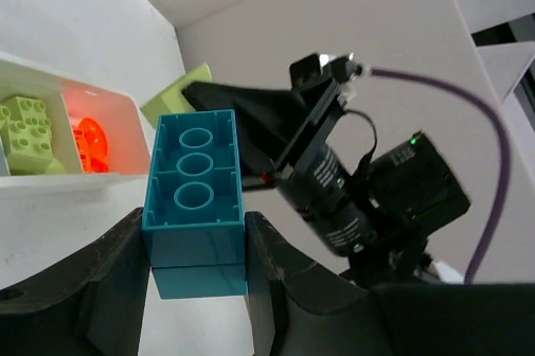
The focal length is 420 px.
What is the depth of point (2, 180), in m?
0.254
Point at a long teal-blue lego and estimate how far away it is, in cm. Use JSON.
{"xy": [193, 217], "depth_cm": 13.8}
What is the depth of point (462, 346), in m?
0.031
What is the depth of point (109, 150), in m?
0.467
